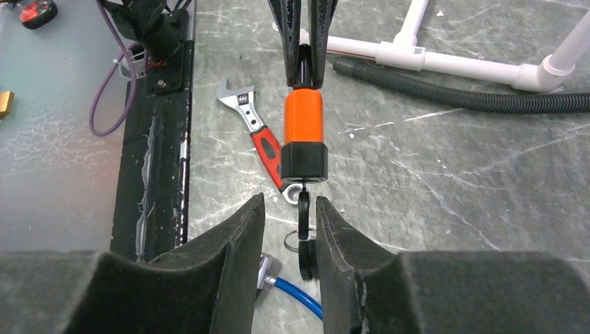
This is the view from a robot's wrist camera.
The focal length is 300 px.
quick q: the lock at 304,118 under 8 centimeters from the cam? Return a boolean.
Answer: False
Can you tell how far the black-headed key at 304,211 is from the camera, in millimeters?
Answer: Around 155 millimeters.
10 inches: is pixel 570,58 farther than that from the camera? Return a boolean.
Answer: True
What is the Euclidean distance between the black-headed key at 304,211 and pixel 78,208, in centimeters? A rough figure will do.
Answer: I'd say 49 centimeters.
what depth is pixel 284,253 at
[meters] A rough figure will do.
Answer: The camera is 0.40 meters from pixel 284,253.
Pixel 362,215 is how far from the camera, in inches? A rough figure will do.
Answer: It's about 16 inches away.
